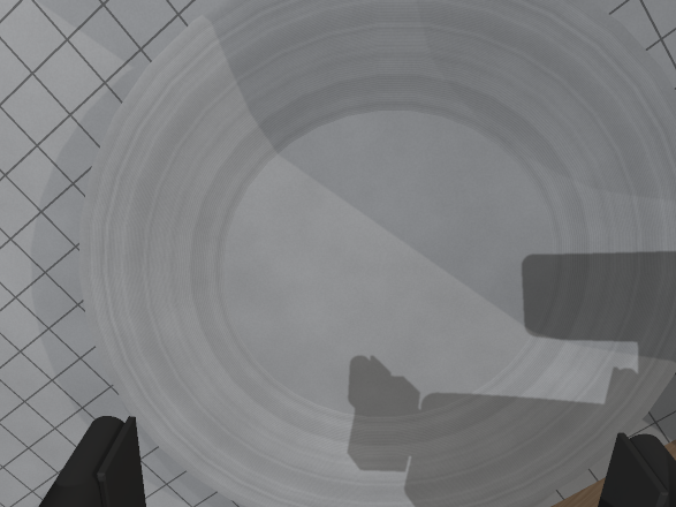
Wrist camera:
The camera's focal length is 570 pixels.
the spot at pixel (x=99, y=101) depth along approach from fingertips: 12.9 cm.
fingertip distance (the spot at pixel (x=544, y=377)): 15.5 cm.
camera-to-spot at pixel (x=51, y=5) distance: 20.0 cm.
